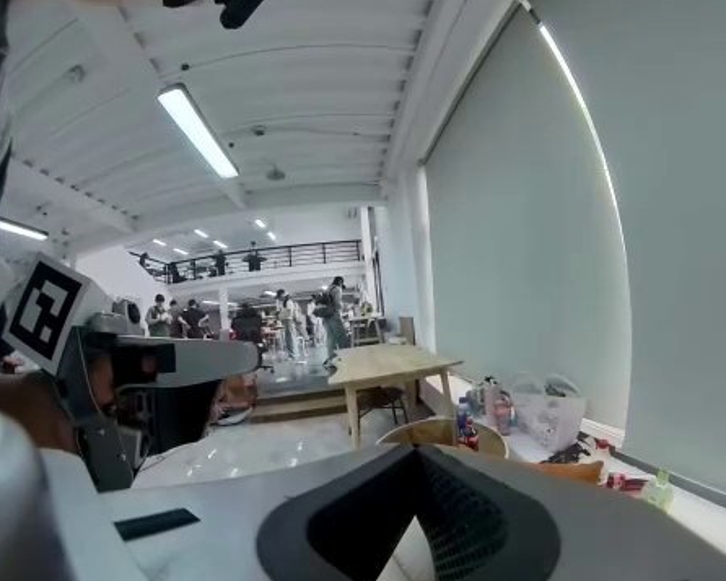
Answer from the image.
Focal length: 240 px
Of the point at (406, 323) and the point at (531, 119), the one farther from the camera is the point at (406, 323).
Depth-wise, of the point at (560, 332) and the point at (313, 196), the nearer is the point at (560, 332).
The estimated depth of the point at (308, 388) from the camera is 312 centimetres.
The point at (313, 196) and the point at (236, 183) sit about 99 centimetres from each other.
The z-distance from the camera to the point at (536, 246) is 95 centimetres.
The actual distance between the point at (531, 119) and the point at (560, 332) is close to 99 centimetres.
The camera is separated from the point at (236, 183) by 296 centimetres.
